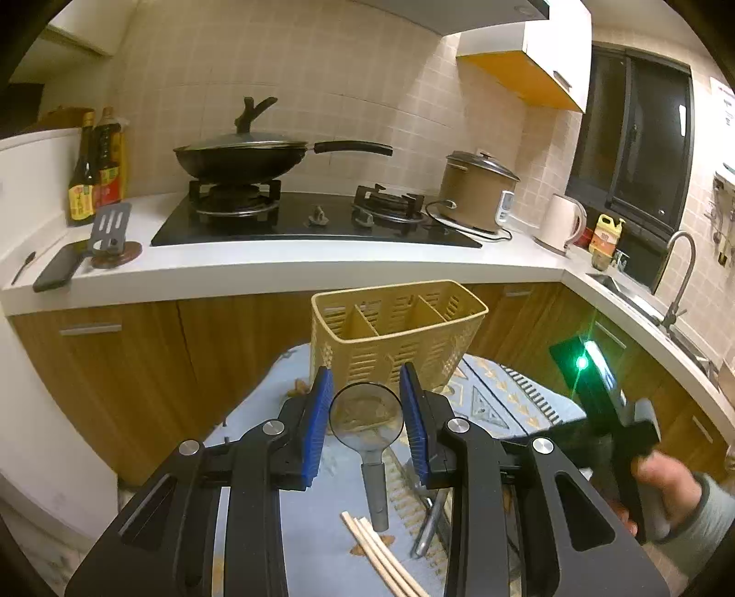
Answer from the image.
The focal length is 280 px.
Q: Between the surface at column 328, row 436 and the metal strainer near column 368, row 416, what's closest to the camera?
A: The metal strainer near column 368, row 416 is nearer.
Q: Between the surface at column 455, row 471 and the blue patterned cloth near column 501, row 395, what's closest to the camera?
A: The surface at column 455, row 471 is nearer.
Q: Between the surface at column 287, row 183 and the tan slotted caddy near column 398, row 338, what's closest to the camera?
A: The tan slotted caddy near column 398, row 338 is nearer.
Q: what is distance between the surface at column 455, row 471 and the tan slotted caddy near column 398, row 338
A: 17 centimeters or so.
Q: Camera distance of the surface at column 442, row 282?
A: Approximately 34 centimeters.
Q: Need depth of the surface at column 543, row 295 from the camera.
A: It's roughly 82 centimeters from the lens.
